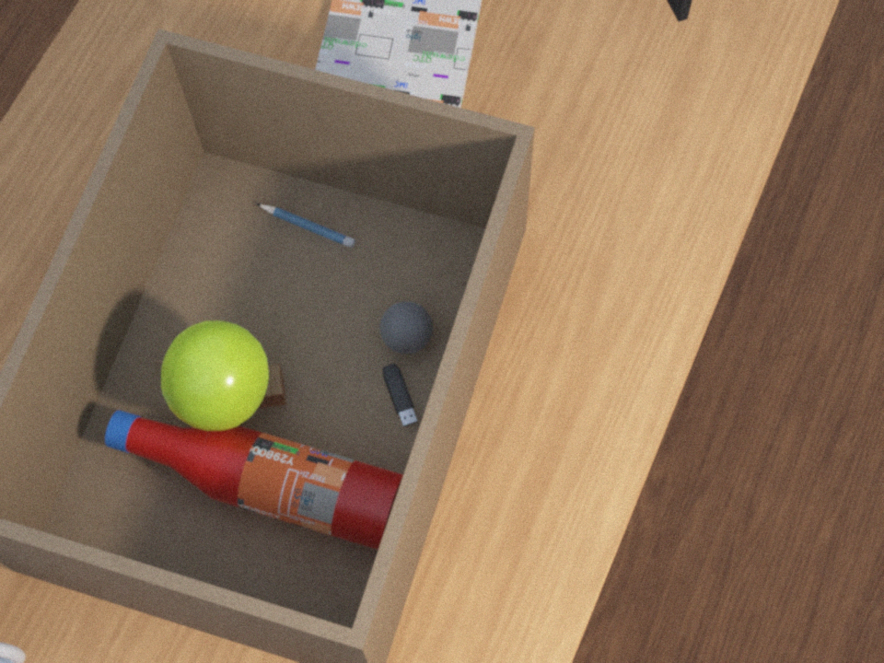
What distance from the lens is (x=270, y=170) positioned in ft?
3.991

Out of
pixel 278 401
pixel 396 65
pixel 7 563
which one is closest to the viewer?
pixel 7 563

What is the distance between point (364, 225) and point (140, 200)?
193 mm

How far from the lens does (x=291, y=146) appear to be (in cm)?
116.4

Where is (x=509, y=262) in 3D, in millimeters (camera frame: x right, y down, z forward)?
(55, -56, 1136)

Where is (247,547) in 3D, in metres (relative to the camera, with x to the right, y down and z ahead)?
(-0.152, 0.168, 1.091)

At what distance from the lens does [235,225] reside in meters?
1.197

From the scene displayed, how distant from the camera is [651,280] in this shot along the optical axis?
1.174 metres

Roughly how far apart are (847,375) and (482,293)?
1.242 m

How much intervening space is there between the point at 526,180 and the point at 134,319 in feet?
1.140

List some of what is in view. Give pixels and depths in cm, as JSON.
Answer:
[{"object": "ball", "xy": [406, 327], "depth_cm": 111.4}, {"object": "pen", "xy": [309, 226], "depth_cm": 118.7}]

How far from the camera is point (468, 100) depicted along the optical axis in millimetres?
1243

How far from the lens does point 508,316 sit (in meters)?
1.164

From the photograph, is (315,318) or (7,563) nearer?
(7,563)

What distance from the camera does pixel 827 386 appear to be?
82.25 inches

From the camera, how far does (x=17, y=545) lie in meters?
0.947

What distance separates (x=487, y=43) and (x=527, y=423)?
1.186 ft

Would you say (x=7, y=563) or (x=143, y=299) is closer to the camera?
(x=7, y=563)
